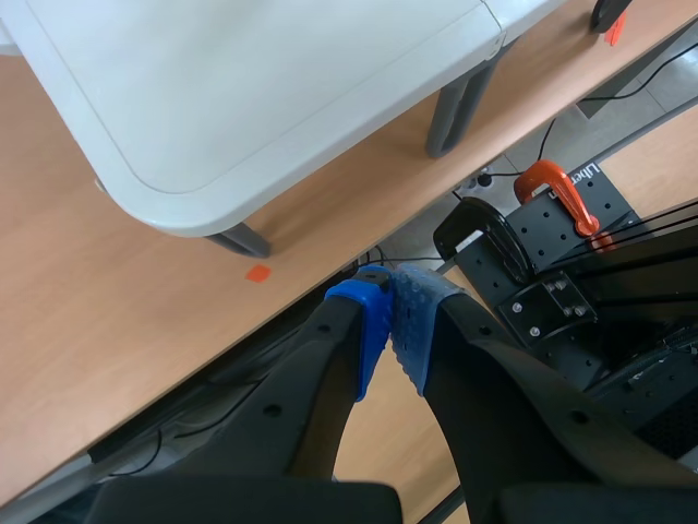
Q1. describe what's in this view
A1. a gripper with blue fingertips is held closed near the edge of a wood-look table. a white flat-topped object on grey legs stands on the table, and to the right there's black equipment with an orange-handled clamp. cables and a grey tiled floor show in the gap between the surfaces.

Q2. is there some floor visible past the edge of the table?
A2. yes, some grey tiled floor

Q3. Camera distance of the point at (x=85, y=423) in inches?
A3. 19.1 inches

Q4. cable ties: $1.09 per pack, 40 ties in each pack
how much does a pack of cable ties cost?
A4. $1.09

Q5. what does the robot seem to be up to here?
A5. not clear, the gripper is just closed and empty by the table edge

